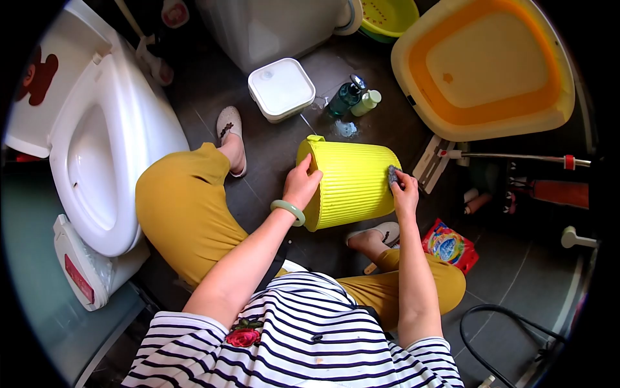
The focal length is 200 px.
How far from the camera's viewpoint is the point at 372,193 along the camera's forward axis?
485 mm

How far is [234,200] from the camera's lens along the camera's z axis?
2.099 ft

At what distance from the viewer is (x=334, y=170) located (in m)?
0.449

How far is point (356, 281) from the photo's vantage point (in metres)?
0.449

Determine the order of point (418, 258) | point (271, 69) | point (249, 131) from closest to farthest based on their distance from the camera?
point (418, 258) → point (271, 69) → point (249, 131)

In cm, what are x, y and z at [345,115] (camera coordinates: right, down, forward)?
(16.1, -28.7, 68.8)

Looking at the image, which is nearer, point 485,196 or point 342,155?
point 342,155

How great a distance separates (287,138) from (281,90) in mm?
184

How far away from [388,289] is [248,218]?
49.1 centimetres

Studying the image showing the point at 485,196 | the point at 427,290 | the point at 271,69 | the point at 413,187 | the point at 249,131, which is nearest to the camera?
the point at 427,290

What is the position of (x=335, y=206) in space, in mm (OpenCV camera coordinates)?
(79, 33, 467)

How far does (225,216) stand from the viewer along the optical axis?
12.06 inches

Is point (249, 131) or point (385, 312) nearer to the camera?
point (385, 312)

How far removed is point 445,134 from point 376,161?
501 millimetres

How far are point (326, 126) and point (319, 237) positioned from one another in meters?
0.413

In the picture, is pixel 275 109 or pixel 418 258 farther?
pixel 275 109

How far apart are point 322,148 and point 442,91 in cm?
70.0

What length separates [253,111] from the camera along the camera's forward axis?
61.6 centimetres

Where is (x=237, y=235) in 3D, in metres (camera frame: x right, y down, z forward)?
(-0.114, 0.075, 0.334)

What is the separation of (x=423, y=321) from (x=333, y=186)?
35.1 cm

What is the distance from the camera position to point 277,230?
345mm

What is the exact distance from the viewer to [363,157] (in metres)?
0.482

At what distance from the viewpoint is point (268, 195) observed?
2.252ft
